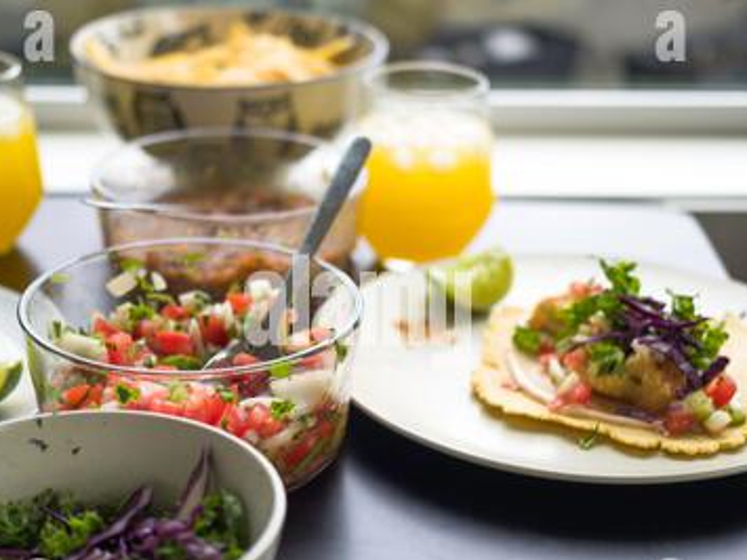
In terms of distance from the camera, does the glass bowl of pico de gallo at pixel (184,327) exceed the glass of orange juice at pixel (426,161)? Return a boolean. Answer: False
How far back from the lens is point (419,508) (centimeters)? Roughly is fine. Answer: 96
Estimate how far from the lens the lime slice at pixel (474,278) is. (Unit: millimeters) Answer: 1115
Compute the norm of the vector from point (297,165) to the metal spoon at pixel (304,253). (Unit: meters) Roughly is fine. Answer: 0.16
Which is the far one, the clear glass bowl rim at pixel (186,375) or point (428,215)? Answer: point (428,215)
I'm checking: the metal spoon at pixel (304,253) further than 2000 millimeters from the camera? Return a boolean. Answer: False
